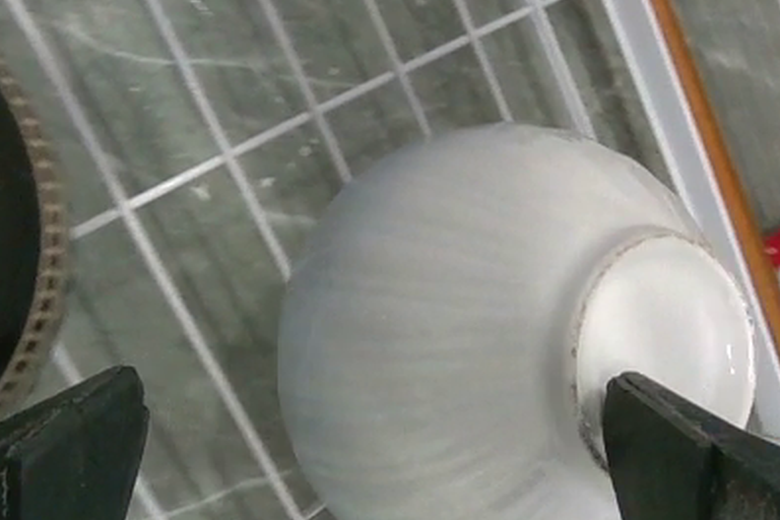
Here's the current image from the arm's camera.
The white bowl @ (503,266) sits 3 centimetres from the gripper's fingertips.
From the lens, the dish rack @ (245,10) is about 23 centimetres away.
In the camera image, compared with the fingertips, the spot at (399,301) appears higher.
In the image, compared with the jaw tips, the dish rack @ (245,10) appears higher.
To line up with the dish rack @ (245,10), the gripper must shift left.
